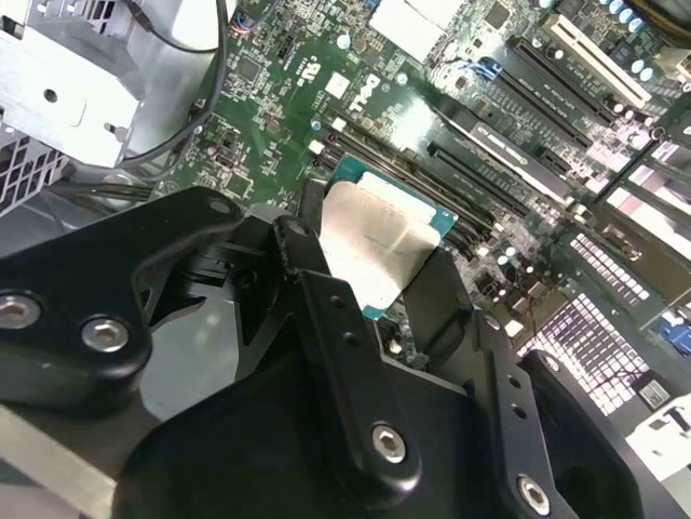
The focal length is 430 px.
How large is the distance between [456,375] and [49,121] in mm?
219

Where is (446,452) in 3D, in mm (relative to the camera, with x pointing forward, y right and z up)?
(74, 18, -34)

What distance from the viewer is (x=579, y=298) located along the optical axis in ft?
1.060

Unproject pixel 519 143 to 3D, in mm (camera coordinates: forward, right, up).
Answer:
(302, 125, 81)

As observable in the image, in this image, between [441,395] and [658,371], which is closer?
[441,395]

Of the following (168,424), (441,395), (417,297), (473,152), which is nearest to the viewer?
(168,424)

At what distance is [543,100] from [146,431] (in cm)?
30.8

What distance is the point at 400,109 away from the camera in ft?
0.945

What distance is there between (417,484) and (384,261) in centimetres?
9.0

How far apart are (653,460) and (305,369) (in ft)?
2.105

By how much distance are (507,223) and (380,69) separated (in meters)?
0.153

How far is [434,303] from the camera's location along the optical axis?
13.7 centimetres

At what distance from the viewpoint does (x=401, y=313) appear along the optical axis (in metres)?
0.375

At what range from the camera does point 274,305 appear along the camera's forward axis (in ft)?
0.314

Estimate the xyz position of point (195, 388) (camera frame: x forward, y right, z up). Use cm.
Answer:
(27.1, -9.4, -8.4)

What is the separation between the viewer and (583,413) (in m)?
0.096

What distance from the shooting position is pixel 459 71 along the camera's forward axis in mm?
277

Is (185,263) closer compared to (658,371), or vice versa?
(185,263)

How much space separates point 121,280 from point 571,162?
32.2cm

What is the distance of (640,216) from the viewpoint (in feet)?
1.135

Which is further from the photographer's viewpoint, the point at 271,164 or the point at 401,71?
the point at 271,164

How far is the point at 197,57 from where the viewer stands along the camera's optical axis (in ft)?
0.914

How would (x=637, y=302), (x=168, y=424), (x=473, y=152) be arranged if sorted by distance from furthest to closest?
(x=473, y=152) → (x=637, y=302) → (x=168, y=424)
